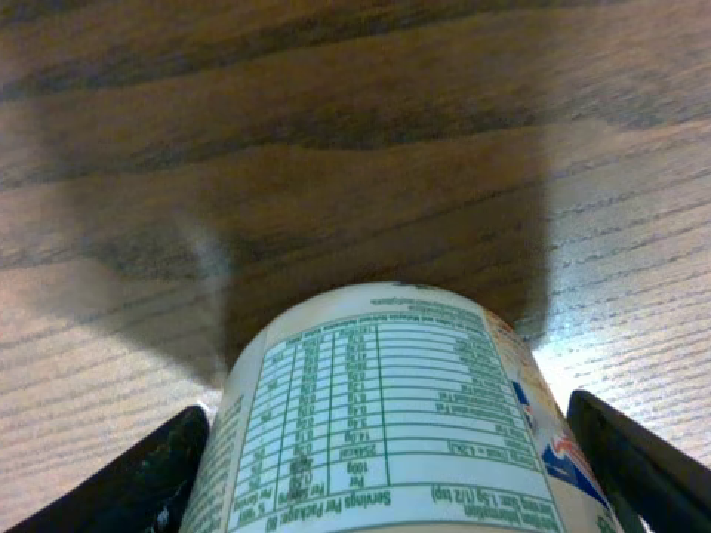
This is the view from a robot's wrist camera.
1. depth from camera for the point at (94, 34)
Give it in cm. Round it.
The camera is 7 centimeters from the point at (94, 34).
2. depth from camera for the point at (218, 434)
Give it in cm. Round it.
The camera is 8 centimeters from the point at (218, 434).
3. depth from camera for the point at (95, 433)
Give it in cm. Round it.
The camera is 11 centimeters from the point at (95, 433).
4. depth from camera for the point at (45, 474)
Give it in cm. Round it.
The camera is 12 centimeters from the point at (45, 474).
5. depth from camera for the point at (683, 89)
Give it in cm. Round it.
The camera is 8 centimeters from the point at (683, 89).
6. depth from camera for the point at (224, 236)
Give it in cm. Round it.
The camera is 9 centimeters from the point at (224, 236).
